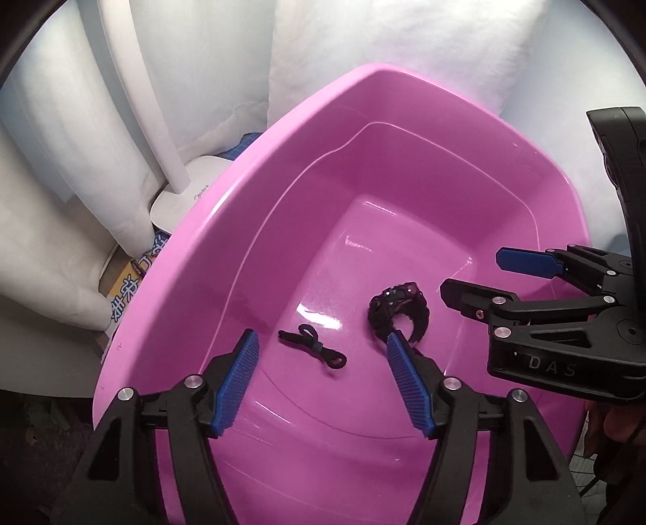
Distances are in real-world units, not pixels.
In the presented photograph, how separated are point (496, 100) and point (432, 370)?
0.24m

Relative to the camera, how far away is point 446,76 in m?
0.15

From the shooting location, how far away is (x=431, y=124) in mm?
196

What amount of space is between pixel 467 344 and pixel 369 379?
122mm

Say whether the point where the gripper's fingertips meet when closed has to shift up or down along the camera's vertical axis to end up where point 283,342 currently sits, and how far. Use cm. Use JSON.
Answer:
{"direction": "down", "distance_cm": 4.0}

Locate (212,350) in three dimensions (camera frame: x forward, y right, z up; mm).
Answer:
(135, -67, -49)

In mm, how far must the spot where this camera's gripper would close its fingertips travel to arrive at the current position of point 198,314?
66

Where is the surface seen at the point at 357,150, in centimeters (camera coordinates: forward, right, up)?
(22.8, 3.5, 12.1)

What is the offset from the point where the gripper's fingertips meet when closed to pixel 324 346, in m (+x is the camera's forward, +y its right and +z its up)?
(0.118, 0.001, -0.044)

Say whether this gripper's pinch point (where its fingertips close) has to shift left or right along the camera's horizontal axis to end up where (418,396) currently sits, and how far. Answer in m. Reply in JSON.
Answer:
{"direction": "right", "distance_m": 0.032}

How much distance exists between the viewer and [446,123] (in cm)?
18.8

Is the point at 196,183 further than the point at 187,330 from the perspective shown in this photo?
Yes

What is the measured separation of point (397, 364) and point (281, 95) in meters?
0.29

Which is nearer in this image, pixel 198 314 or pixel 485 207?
pixel 198 314

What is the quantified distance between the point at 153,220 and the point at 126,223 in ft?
0.21

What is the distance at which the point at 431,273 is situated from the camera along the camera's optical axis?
28.9 centimetres

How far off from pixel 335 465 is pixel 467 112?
0.36 m

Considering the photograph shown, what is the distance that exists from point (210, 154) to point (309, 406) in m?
0.37

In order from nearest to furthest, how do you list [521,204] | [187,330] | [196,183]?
[187,330] < [521,204] < [196,183]

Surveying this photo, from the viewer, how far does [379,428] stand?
0.22 meters

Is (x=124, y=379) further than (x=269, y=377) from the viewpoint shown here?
No

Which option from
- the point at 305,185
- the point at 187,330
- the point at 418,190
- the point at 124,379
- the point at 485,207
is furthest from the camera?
the point at 418,190

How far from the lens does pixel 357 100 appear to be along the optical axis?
0.546 ft

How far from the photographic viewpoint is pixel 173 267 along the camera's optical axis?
8.6 cm

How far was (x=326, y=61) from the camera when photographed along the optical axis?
0.696ft

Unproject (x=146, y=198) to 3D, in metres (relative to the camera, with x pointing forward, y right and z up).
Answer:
(0.258, -0.235, 0.096)

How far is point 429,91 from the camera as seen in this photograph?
0.17m
